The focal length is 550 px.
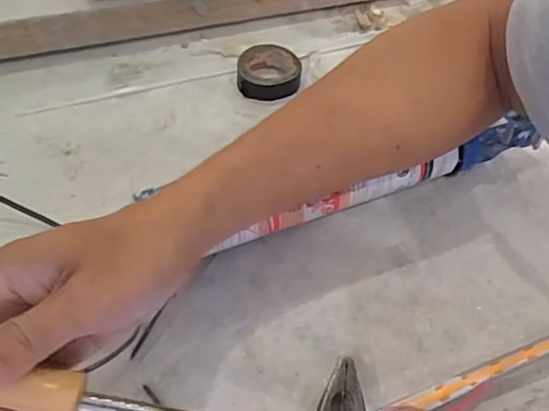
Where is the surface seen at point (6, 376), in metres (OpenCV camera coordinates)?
(-0.107, 0.068, 0.217)

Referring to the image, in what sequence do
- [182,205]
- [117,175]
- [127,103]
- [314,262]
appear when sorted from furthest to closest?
[127,103]
[117,175]
[314,262]
[182,205]

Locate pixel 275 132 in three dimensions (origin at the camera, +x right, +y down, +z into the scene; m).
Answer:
(0.001, -0.040, 0.299)

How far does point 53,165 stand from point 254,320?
197 mm

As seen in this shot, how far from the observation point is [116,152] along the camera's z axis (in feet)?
1.369

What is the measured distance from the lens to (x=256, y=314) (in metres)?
0.345

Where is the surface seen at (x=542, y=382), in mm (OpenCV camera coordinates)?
(159, 105, 323)

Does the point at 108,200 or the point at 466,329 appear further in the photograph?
the point at 108,200

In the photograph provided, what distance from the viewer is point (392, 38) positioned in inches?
12.33

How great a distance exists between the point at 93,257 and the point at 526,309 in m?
0.269

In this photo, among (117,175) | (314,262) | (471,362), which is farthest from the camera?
(117,175)

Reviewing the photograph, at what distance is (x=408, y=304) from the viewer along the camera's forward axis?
0.353 metres

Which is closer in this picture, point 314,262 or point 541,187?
point 314,262

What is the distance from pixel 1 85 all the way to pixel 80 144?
104 mm

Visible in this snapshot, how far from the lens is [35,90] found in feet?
1.505

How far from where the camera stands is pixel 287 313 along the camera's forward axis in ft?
1.138

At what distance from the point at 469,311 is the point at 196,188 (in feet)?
0.644

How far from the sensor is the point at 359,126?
301 mm

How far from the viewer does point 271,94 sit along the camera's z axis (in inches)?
18.20

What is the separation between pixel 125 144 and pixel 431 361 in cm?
27.1

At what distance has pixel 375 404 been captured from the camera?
31.5cm

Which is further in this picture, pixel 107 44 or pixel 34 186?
pixel 107 44
